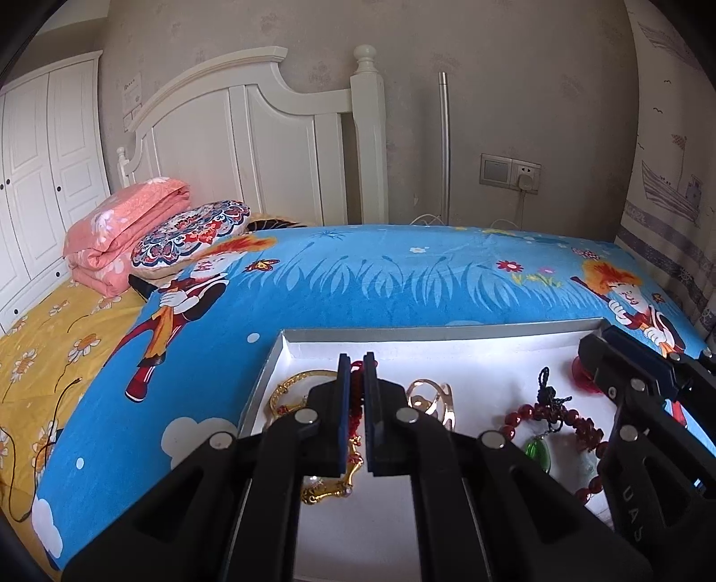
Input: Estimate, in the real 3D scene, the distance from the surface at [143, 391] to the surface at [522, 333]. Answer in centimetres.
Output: about 33.9cm
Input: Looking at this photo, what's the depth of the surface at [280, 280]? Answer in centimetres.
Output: about 32.7cm
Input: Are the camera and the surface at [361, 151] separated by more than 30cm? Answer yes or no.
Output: yes
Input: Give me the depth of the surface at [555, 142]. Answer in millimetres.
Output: about 515mm
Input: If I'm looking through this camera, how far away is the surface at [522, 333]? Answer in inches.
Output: about 7.6in
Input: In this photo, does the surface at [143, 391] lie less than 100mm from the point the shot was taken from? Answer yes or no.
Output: no
